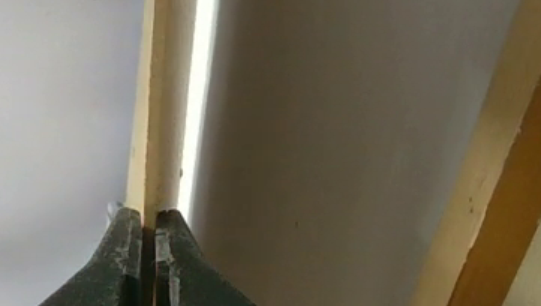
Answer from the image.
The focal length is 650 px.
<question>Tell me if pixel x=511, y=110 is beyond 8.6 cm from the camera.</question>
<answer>Yes</answer>
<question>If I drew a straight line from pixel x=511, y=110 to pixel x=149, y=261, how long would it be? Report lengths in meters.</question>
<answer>roughly 0.122 m</answer>
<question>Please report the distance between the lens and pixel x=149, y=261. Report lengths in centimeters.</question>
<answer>Pixel x=149, y=261 sits about 11.2 cm away.</answer>
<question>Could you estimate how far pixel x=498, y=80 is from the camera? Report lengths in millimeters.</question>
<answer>Approximately 202 mm.</answer>
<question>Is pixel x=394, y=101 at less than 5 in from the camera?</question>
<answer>No</answer>
